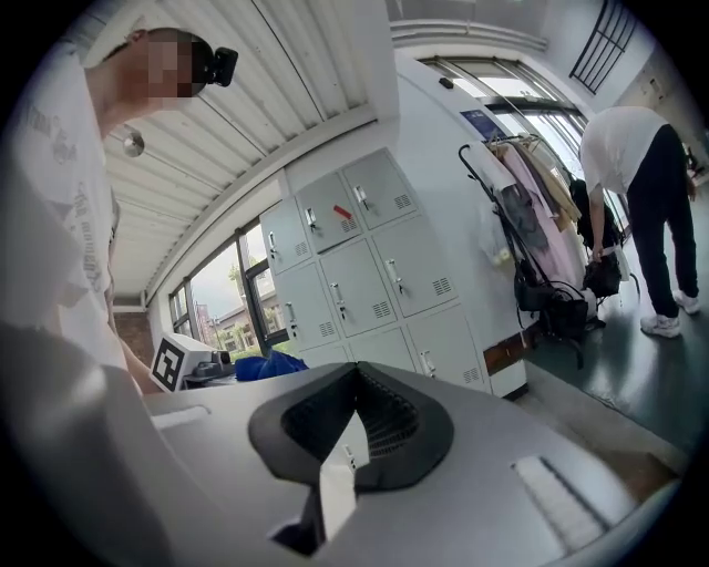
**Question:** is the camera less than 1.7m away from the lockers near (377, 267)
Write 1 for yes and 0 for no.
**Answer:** 1

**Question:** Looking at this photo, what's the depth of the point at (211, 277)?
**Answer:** About 2.109m.

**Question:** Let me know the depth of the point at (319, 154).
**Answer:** About 1.427m.

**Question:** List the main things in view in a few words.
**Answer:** Lockers, clothes on a rack, windows, two people, a black-and-white marker, blue material, black bags

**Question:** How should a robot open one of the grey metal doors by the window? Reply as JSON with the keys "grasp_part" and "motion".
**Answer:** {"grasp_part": "the handle on the left side of the door", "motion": "release the latch if needed, then pull gently so the door swings outward"}

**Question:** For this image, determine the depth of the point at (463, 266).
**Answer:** About 1.008m.

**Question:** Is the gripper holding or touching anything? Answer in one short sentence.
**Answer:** No, the gripper doesn't appear to be holding any object.

